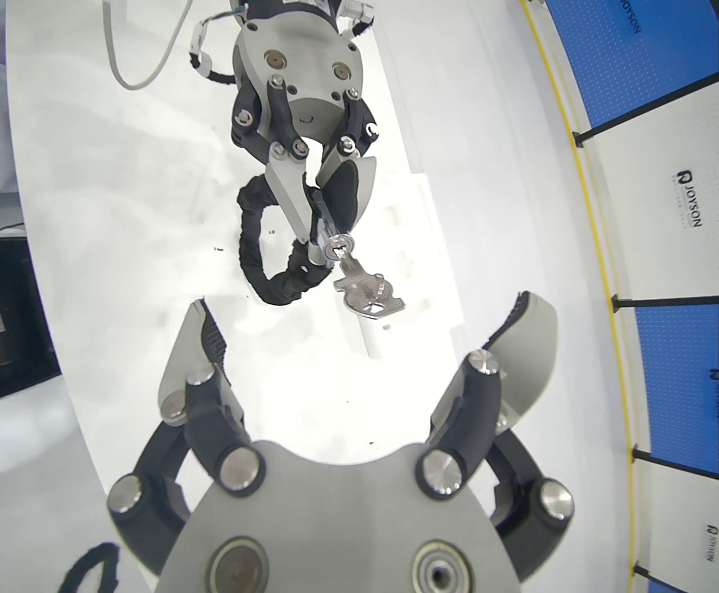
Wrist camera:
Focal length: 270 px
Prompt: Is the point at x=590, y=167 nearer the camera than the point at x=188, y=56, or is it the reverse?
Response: Should be the point at x=188, y=56.

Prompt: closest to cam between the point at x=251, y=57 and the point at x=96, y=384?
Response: The point at x=251, y=57 sits closer.

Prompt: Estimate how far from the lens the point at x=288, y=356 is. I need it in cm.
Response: Depth: 41.7 centimeters.

